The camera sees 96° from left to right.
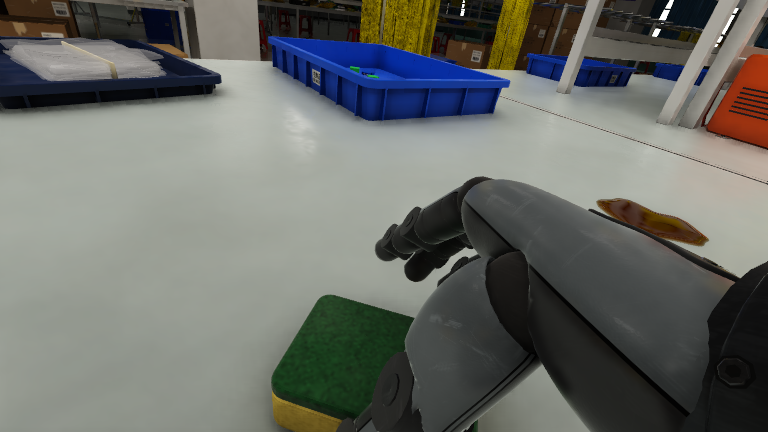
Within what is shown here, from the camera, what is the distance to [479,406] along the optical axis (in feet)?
0.288

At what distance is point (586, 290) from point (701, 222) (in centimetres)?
51.7

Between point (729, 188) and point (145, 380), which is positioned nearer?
point (145, 380)

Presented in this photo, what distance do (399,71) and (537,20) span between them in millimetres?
6172

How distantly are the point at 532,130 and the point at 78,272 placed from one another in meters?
0.739

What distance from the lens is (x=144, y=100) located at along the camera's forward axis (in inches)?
22.98

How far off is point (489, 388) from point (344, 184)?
33.9 cm

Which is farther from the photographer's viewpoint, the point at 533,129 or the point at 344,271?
the point at 533,129

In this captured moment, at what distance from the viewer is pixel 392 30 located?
234.9 cm

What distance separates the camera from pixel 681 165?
63.8 cm

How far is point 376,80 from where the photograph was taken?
58.9cm

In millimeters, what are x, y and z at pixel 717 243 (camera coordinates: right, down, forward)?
(374, 31, 393)

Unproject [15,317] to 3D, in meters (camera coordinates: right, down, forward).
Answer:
(-0.216, 0.060, 0.206)

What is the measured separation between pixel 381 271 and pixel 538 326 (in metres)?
0.214

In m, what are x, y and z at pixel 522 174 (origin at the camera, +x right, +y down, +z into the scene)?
(0.199, -0.060, 0.503)

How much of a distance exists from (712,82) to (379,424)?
1212 millimetres

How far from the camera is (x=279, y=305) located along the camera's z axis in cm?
23.8

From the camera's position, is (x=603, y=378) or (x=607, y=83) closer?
(x=603, y=378)

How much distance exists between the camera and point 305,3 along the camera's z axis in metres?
6.824

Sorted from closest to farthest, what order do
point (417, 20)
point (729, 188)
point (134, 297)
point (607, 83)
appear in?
1. point (134, 297)
2. point (729, 188)
3. point (607, 83)
4. point (417, 20)

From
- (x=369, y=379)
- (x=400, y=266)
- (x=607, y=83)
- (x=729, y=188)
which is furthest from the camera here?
(x=607, y=83)

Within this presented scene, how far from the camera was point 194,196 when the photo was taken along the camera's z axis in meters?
0.344

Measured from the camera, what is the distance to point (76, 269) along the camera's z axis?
24.4 cm
